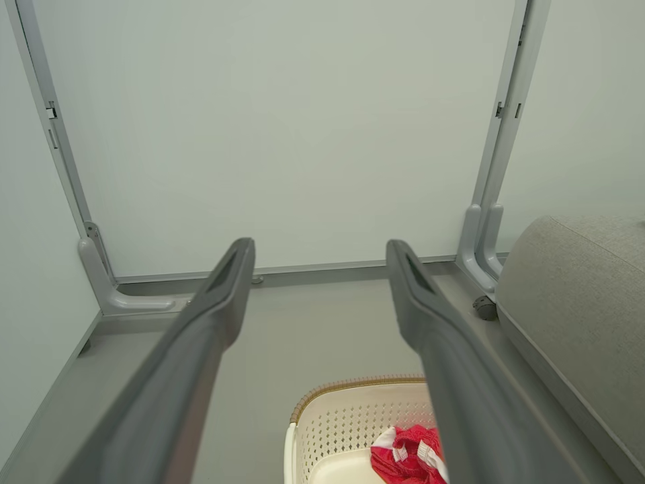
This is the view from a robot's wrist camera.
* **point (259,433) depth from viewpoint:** 22.0 inches.
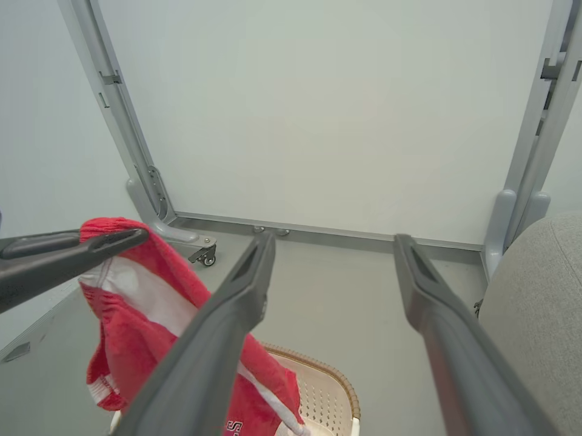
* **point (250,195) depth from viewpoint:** 33.6 inches.
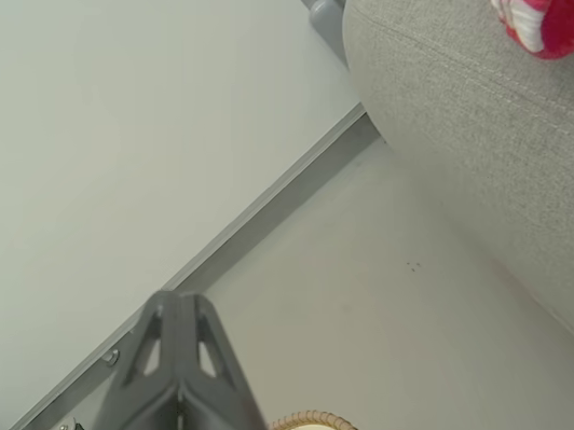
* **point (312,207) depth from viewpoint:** 34.6 inches.
